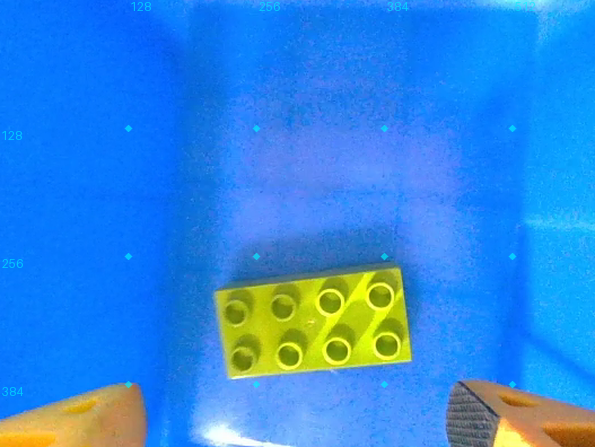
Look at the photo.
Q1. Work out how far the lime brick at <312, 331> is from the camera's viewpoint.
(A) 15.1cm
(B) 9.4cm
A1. (A)

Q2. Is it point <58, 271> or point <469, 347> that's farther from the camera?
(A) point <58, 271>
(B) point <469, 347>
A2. (B)

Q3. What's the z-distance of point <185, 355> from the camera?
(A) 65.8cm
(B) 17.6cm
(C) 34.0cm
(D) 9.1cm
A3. (B)

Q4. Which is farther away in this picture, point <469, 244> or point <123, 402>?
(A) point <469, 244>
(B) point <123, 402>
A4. (A)

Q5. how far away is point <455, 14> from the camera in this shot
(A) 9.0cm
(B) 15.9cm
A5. (B)

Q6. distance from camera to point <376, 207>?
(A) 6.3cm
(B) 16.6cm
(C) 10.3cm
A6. (B)

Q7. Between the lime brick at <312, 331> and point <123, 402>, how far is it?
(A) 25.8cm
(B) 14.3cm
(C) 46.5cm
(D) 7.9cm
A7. (D)

